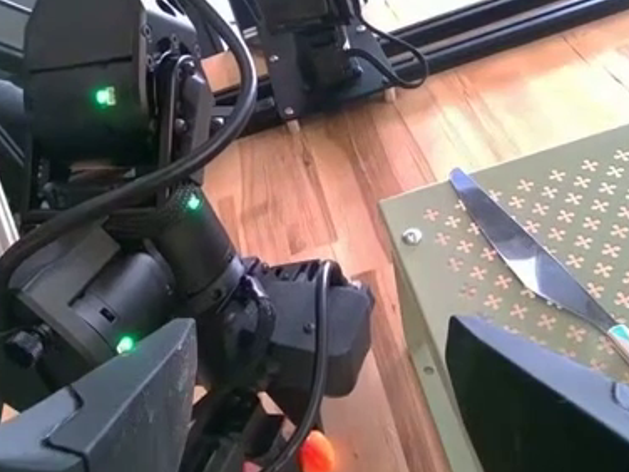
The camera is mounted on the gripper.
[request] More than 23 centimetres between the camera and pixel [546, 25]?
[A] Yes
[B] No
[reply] A
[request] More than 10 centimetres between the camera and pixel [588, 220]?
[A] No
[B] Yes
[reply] B
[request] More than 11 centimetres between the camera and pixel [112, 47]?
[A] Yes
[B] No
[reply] A
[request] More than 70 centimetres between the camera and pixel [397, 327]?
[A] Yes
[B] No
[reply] B
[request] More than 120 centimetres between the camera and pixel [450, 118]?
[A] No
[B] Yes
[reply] A
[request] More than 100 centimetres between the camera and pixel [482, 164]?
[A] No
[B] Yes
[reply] A
